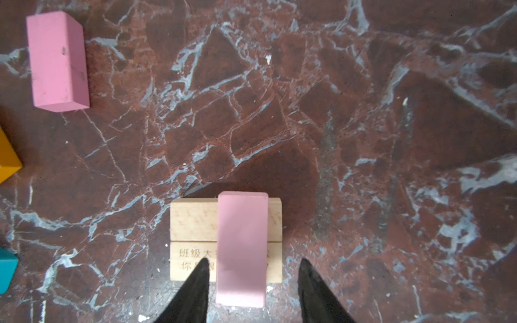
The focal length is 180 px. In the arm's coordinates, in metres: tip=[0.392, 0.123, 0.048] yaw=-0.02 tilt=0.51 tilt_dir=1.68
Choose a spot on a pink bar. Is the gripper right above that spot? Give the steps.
Pink bar: at (243, 206)
Going straight down, the gripper lands at: (251, 255)
Gap right in the image ≈ -0.005 m
Gap up in the image ≈ 0.026 m
Image right, in the arm's axes = (cos(yaw), sin(yaw)) = (cos(-0.02), sin(-0.02)) = (1.000, -0.020)
Image up, in the arm's axes = (-sin(yaw), cos(yaw)) = (0.020, 1.000)
Move = gap right * image right + gap up * image up = -0.005 * (1.000, -0.020) + 0.026 * (0.020, 1.000) = (-0.004, 0.026) m
Goal = tip + move = (0.392, 0.123) + (-0.004, 0.026) = (0.388, 0.149) m
Length of the move = sqrt((-0.004)^2 + 0.026^2) = 0.026 m
Lined up (within 0.02 m)? 0.026 >= 0.02, so no
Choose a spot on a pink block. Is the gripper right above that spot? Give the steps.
Pink block: at (54, 32)
Going straight down, the gripper lands at: (251, 255)
Gap right in the image ≈ -0.138 m
Gap up in the image ≈ 0.136 m
Image right, in the arm's axes = (cos(yaw), sin(yaw)) = (cos(-0.02), sin(-0.02)) = (1.000, -0.020)
Image up, in the arm's axes = (-sin(yaw), cos(yaw)) = (0.020, 1.000)
Move = gap right * image right + gap up * image up = -0.138 * (1.000, -0.020) + 0.136 * (0.020, 1.000) = (-0.135, 0.139) m
Goal = tip + move = (0.392, 0.123) + (-0.135, 0.139) = (0.257, 0.262) m
Length of the move = sqrt((-0.135)^2 + 0.139^2) = 0.194 m
Lined up (within 0.02 m)? 0.194 >= 0.02, so no
